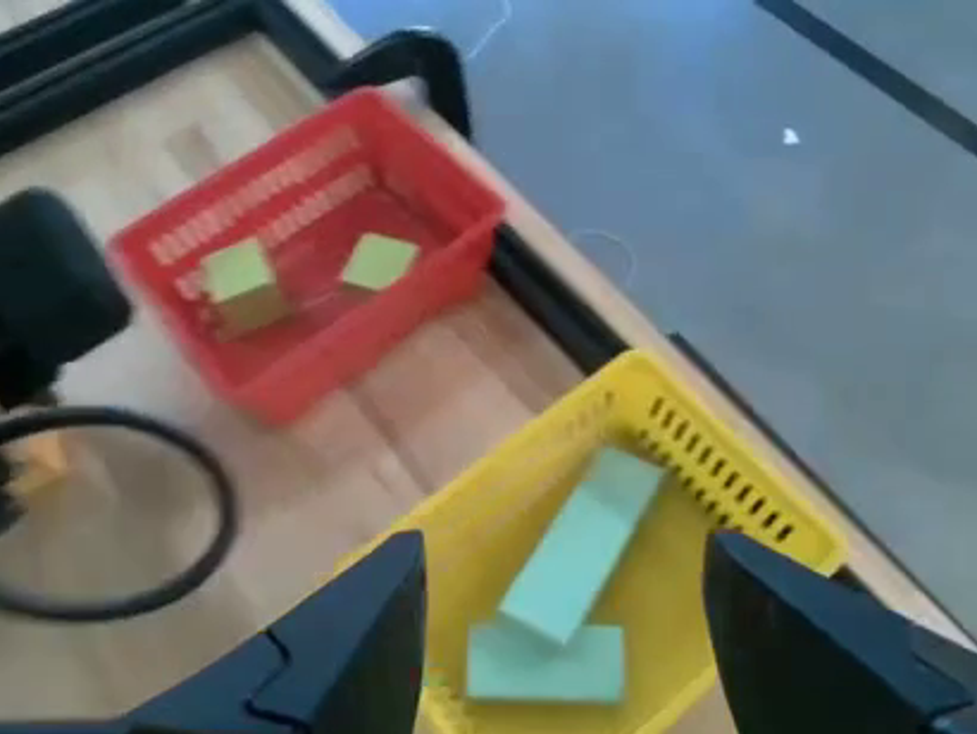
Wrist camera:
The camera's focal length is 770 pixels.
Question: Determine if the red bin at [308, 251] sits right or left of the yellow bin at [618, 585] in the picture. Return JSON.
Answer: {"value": "left"}

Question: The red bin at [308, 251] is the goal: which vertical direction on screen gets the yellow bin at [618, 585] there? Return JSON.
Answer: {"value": "up"}

